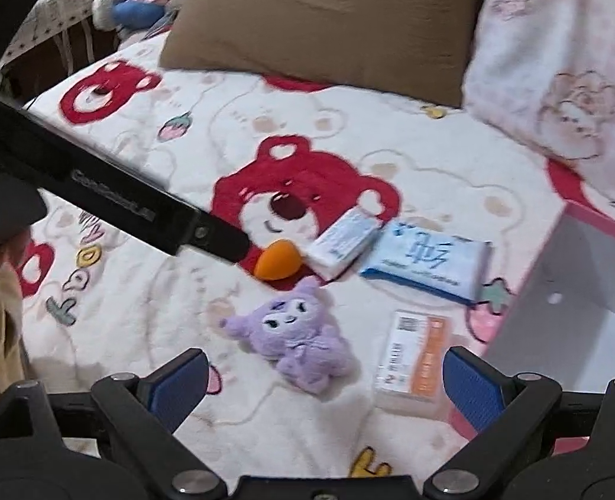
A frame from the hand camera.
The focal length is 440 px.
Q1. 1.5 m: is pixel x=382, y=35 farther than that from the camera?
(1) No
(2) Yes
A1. 1

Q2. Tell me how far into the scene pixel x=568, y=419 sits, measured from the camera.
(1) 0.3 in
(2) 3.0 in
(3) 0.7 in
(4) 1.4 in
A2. 2

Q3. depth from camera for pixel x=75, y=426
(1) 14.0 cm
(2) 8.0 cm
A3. 2

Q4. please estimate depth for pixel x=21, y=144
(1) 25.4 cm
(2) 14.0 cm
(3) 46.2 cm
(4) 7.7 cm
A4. 2

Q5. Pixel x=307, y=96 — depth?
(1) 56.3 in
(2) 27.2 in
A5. 2

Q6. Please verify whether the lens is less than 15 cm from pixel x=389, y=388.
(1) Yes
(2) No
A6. 2

